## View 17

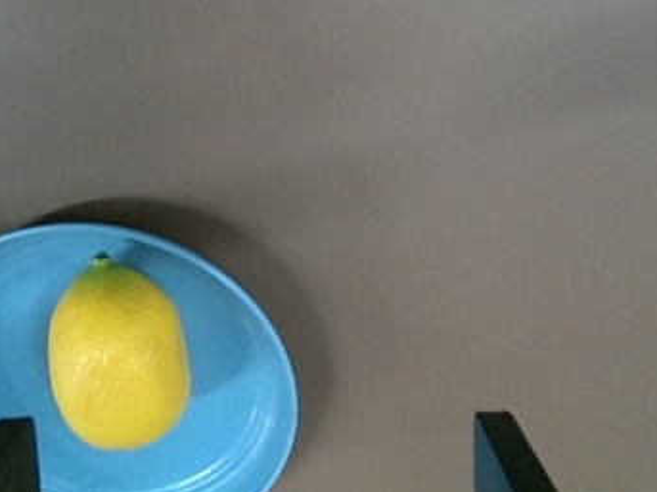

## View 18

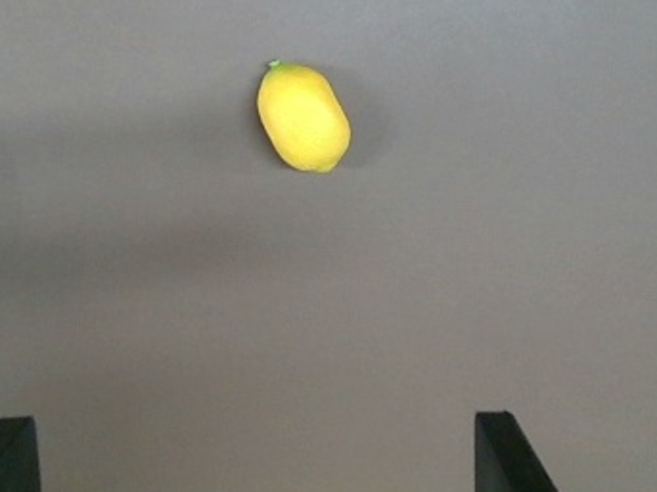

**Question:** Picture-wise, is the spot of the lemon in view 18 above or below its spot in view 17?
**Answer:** above

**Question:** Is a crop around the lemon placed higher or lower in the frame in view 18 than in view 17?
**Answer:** higher

